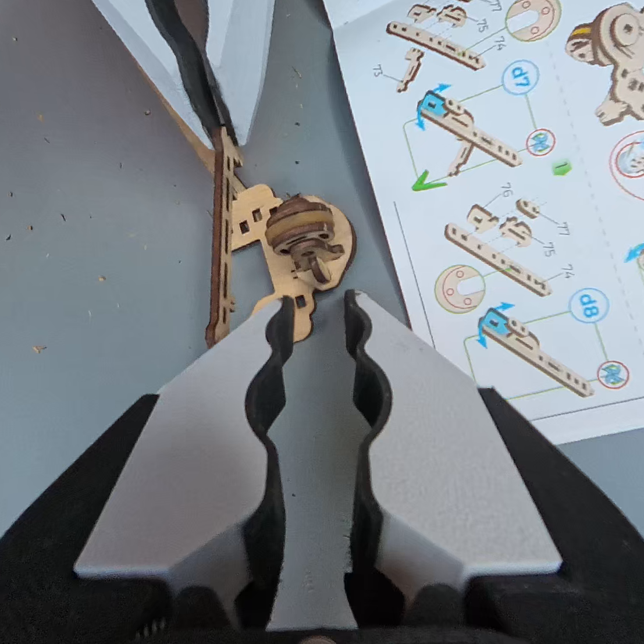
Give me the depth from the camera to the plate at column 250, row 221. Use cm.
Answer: The plate at column 250, row 221 sits about 16.7 centimetres away.
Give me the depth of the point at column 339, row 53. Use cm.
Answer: The point at column 339, row 53 sits about 16.1 centimetres away.
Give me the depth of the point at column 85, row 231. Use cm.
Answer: The point at column 85, row 231 sits about 19.8 centimetres away.
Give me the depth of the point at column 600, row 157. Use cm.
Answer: The point at column 600, row 157 sits about 13.4 centimetres away.
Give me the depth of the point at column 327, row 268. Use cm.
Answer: The point at column 327, row 268 sits about 15.3 centimetres away.
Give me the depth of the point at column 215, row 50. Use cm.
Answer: The point at column 215, row 50 sits about 12.5 centimetres away.
